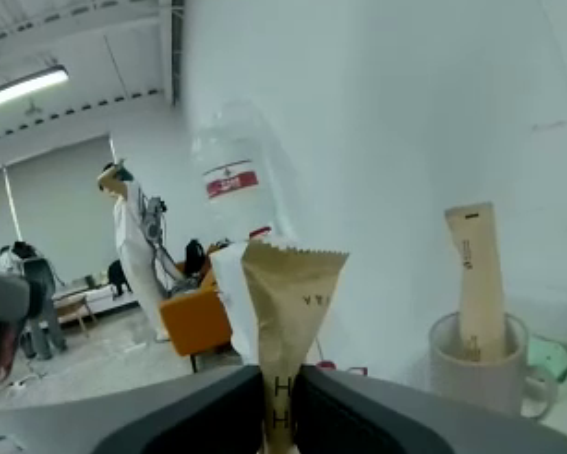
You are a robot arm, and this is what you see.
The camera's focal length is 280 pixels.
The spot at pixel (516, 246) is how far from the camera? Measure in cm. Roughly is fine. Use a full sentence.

The distance from the camera to the spot at pixel (516, 246) is 30 cm.

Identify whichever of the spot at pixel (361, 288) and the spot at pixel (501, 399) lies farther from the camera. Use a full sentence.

Of the two, the spot at pixel (361, 288) and the spot at pixel (501, 399), the farther is the spot at pixel (361, 288).

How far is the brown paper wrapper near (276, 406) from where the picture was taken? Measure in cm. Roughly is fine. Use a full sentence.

The estimated depth of the brown paper wrapper near (276, 406) from the camera is 10 cm.

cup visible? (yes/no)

Yes.

